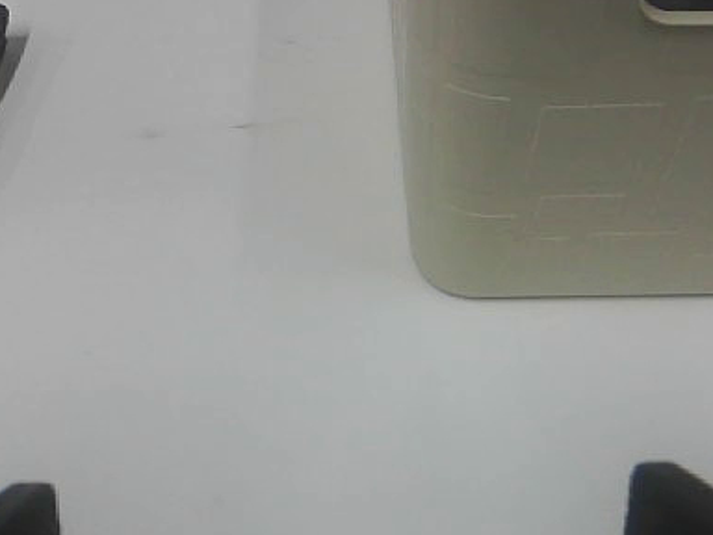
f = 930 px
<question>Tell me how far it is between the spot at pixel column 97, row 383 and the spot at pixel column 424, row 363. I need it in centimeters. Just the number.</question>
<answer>15.5</answer>
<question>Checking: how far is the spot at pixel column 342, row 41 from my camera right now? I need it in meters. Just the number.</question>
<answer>0.618</answer>
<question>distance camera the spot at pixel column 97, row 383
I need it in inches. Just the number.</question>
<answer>17.1</answer>
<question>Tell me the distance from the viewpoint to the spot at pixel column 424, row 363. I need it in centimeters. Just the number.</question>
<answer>44.4</answer>
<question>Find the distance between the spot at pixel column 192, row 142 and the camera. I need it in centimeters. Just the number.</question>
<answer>54.9</answer>
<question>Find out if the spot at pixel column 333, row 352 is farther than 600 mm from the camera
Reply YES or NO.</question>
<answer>NO</answer>
